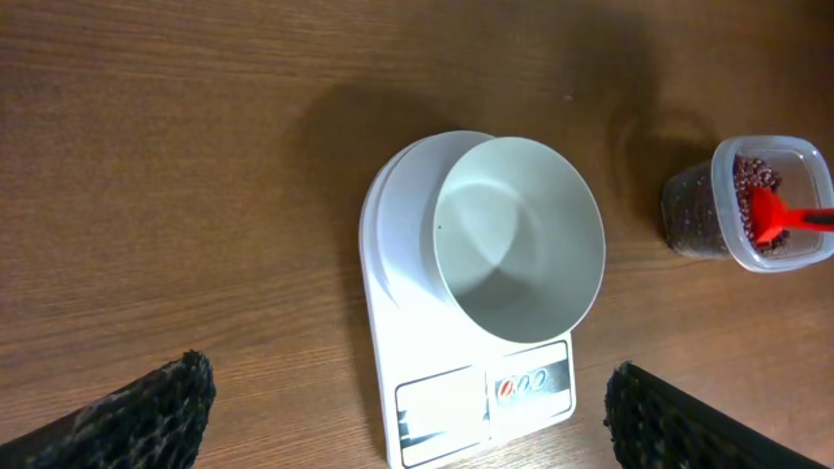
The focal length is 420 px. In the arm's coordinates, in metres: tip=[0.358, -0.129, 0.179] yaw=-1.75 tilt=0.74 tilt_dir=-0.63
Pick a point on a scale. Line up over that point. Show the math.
Scale: pixel (476, 388)
Going straight down, the gripper lands at: (304, 339)
Offset right in the picture ≈ 0.115 m
Offset up in the picture ≈ -0.033 m
Picture right, in the arm's axes = (cos(yaw), sin(yaw)) = (cos(-1.75), sin(-1.75)) = (-0.178, -0.984)
Picture up, in the arm's axes = (-sin(yaw), cos(yaw)) = (0.984, -0.178)
Move = offset right * picture right + offset up * picture up = 0.115 * (-0.178, -0.984) + (-0.033) * (0.984, -0.178) = (-0.053, -0.107) m
Goal = tip + move = (0.358, -0.129) + (-0.053, -0.107) = (0.305, -0.236) m
Length of the move = sqrt((-0.053)^2 + (-0.107)^2) = 0.119 m
Lined up before moving (within 0.02 m)? 0.119 >= 0.02, so no
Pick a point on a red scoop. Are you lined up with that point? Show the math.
Red scoop: pixel (774, 216)
Going straight down, the gripper lands at: (304, 339)
Offset right in the picture ≈ 0.401 m
Offset up in the picture ≈ 0.107 m
Picture right, in the arm's axes = (cos(yaw), sin(yaw)) = (cos(-1.75), sin(-1.75)) = (-0.178, -0.984)
Picture up, in the arm's axes = (-sin(yaw), cos(yaw)) = (0.984, -0.178)
Move = offset right * picture right + offset up * picture up = 0.401 * (-0.178, -0.984) + 0.107 * (0.984, -0.178) = (0.034, -0.414) m
Goal = tip + move = (0.358, -0.129) + (0.034, -0.414) = (0.392, -0.543) m
Length of the move = sqrt(0.034^2 + (-0.414)^2) = 0.415 m
Lined up (within 0.02 m)? 0.415 >= 0.02, so no
